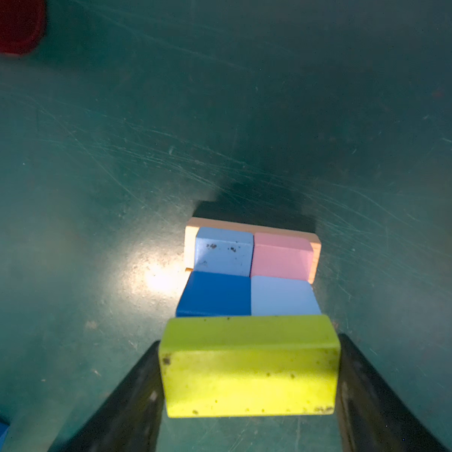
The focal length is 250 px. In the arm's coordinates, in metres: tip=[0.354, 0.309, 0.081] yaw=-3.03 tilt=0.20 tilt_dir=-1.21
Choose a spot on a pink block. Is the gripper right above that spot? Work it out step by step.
Pink block: at (281, 253)
Going straight down, the gripper lands at: (239, 351)
Gap right in the image ≈ 0.018 m
Gap up in the image ≈ 0.021 m
Image right, in the arm's axes = (cos(yaw), sin(yaw)) = (cos(-3.03), sin(-3.03)) = (-0.994, -0.111)
Image up, in the arm's axes = (-sin(yaw), cos(yaw)) = (0.111, -0.994)
Move = gap right · image right + gap up · image up = 0.018 · (-0.994, -0.111) + 0.021 · (0.111, -0.994) = (-0.016, -0.023) m
Target = tip + move = (0.354, 0.309) + (-0.016, -0.023) = (0.338, 0.286) m
Distance to move = √((-0.016)² + (-0.023)²) = 0.028 m
Lined up (within 0.02 m)? 0.028 ≥ 0.02, so no
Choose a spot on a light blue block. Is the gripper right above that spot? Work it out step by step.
Light blue block: at (223, 248)
Going straight down, the gripper lands at: (239, 351)
Gap right in the image ≈ -0.009 m
Gap up in the image ≈ 0.023 m
Image right, in the arm's axes = (cos(yaw), sin(yaw)) = (cos(-3.03), sin(-3.03)) = (-0.994, -0.111)
Image up, in the arm's axes = (-sin(yaw), cos(yaw)) = (0.111, -0.994)
Move = gap right · image right + gap up · image up = -0.009 · (-0.994, -0.111) + 0.023 · (0.111, -0.994) = (0.011, -0.022) m
Target = tip + move = (0.354, 0.309) + (0.011, -0.022) = (0.365, 0.287) m
Distance to move = √(0.011² + (-0.022)²) = 0.025 m
Lined up (within 0.02 m)? 0.025 ≥ 0.02, so no
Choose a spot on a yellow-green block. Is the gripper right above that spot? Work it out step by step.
Yellow-green block: at (241, 366)
Going straight down, the gripper lands at: (239, 351)
Gap right in the image ≈ 0.002 m
Gap up in the image ≈ 0.005 m (measured parallel to the ground, though from here the point appears below the landing spot)
Image right, in the arm's axes = (cos(yaw), sin(yaw)) = (cos(-3.03), sin(-3.03)) = (-0.994, -0.111)
Image up, in the arm's axes = (-sin(yaw), cos(yaw)) = (0.111, -0.994)
Move = gap right · image right + gap up · image up = 0.002 · (-0.994, -0.111) + 0.005 · (0.111, -0.994) = (-0.001, -0.005) m
Target = tip + move = (0.354, 0.309) + (-0.001, -0.005) = (0.353, 0.304) m
Distance to move = √((-0.001)² + (-0.005)²) = 0.005 m
Lined up (within 0.02 m)? 0.005 < 0.02, so yes
